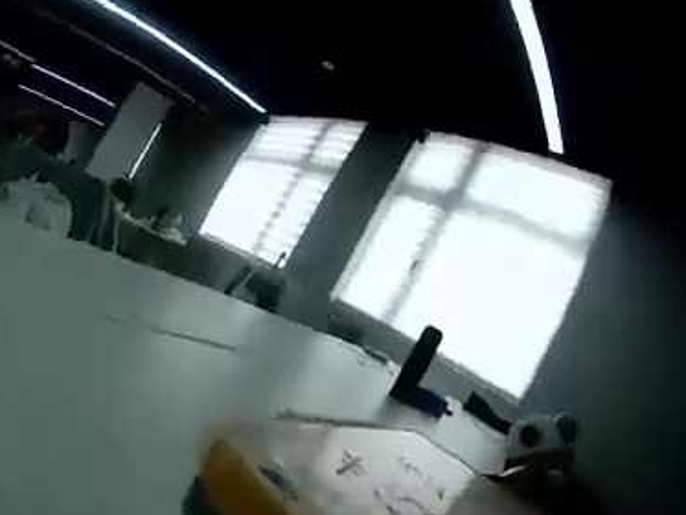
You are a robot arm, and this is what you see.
<question>Give me the range from the camera to the spot at 480,168.</question>
<answer>Its depth is about 297 cm.</answer>
<question>In terms of depth, which comes first from the camera: the spot at 10,322 or the spot at 622,280?</question>
<answer>The spot at 10,322.</answer>
<question>Give me the depth of the spot at 170,232.</question>
<answer>I'd estimate 346 cm.</answer>
<question>Which object, the spot at 236,131 or the spot at 569,162, has more distance to the camera?</question>
<answer>The farther one is the spot at 236,131.</answer>
<question>Could you estimate how far the spot at 304,221 is from the camera?</question>
<answer>The camera is 372 cm from the spot at 304,221.</answer>
<question>what's the real distance the spot at 236,131 to the spot at 170,232</question>
<answer>It comes to 214 cm.</answer>
<question>Taking depth into account, what's the distance between the spot at 480,168 and the spot at 304,221?</question>
<answer>Just about 169 cm.</answer>
<question>How long would a straight line from the spot at 569,162 to the spot at 622,280 be?</question>
<answer>Approximately 100 cm.</answer>
